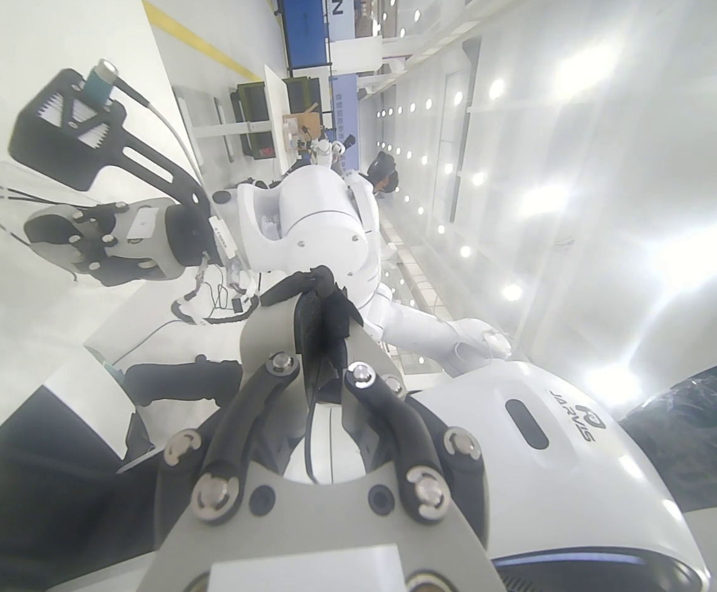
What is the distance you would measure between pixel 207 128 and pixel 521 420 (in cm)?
234.1

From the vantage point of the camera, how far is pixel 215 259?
0.229 meters

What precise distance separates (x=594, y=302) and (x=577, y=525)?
459.1 centimetres

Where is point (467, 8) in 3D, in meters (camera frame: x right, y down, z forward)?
(1.709, -4.651, 4.843)

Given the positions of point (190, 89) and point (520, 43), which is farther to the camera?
point (520, 43)

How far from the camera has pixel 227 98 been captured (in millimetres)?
2483

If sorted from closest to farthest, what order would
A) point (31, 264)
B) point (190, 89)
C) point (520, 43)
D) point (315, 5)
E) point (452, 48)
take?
point (31, 264)
point (190, 89)
point (520, 43)
point (315, 5)
point (452, 48)

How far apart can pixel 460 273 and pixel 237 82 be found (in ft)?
16.501

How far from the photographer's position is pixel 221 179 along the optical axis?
2232 mm

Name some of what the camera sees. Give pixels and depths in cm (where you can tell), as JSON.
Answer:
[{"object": "white table", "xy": [21, 40], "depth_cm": 24.4}, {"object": "black zip tie", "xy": [328, 287]}]

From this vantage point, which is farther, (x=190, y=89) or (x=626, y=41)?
(x=626, y=41)

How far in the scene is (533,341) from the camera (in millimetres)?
4797

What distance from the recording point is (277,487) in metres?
0.060

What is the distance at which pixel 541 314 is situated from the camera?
4.641 m

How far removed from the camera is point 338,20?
206.06 inches

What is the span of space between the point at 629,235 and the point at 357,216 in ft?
15.016

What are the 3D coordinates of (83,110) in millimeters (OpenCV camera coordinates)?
(-158, -106, 144)

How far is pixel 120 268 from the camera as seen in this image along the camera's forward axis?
20.7 cm
